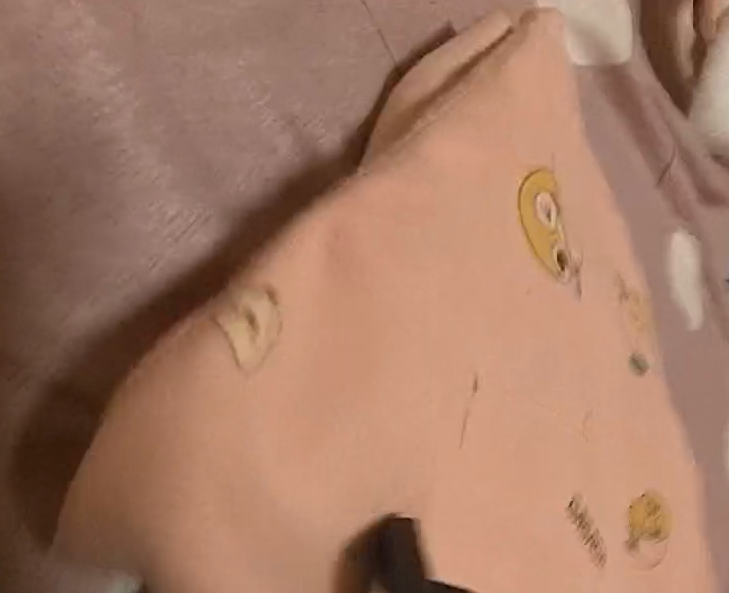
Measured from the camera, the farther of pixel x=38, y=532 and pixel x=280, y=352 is pixel x=280, y=352.
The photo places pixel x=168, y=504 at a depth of eight centimetres.
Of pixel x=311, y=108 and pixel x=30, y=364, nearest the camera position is pixel x=30, y=364.
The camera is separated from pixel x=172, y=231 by ten centimetres.
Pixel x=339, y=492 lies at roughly ten centimetres from the camera.
